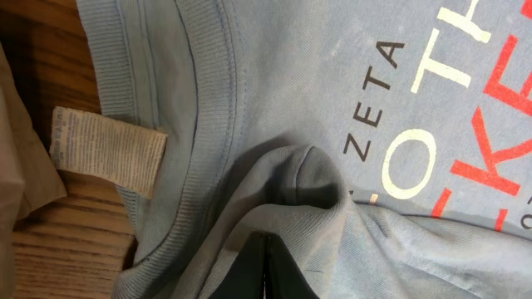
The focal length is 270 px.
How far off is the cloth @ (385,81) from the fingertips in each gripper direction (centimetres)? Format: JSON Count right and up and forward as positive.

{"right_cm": 5.9, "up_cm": 4.4, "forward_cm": 6.4}

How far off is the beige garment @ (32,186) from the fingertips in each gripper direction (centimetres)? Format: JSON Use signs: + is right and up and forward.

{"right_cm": -8.9, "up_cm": 1.5, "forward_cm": 1.4}

